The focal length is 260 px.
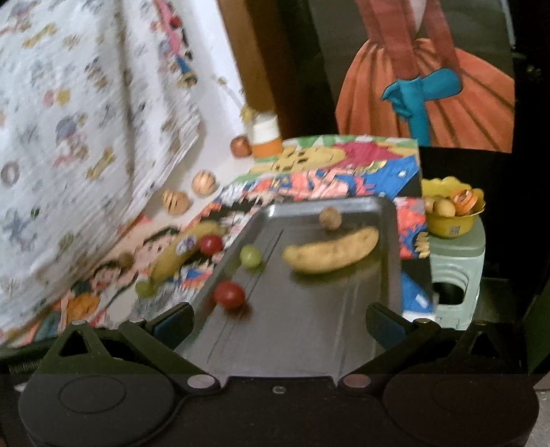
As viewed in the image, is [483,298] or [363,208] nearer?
[363,208]

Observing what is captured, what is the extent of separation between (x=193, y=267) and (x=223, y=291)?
10.3cm

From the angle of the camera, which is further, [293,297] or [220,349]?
[293,297]

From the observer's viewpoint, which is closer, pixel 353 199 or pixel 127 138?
pixel 353 199

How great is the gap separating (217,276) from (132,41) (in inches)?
20.09

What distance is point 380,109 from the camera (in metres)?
0.72

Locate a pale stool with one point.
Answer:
[458,266]

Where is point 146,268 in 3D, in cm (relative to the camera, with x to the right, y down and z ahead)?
(-19.8, 6.7, 37.1)

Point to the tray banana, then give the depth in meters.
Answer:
[330, 253], 0.257 meters

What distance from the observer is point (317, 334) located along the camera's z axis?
0.698 feet

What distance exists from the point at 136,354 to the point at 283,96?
752 millimetres

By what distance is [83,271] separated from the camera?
0.36 m

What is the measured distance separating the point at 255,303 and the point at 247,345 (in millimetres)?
50

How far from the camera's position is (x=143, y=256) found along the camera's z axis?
40.2 cm

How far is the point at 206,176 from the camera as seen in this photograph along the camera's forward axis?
1.711ft

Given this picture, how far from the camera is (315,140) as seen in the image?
64.1 centimetres

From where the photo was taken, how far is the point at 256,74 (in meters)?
0.61

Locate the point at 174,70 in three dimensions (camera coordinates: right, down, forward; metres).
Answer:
(-0.223, -0.346, 0.496)

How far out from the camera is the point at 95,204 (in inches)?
14.99
